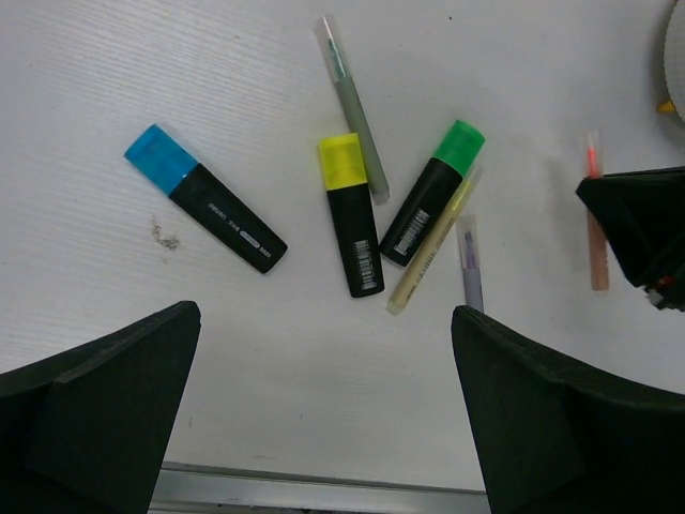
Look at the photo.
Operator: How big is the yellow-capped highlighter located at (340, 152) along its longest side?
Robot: 4.0 inches
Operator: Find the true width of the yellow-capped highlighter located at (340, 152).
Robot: 1.0 inches
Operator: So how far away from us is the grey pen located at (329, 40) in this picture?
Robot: 10.3 inches
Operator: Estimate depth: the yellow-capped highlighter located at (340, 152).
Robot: 10.2 inches
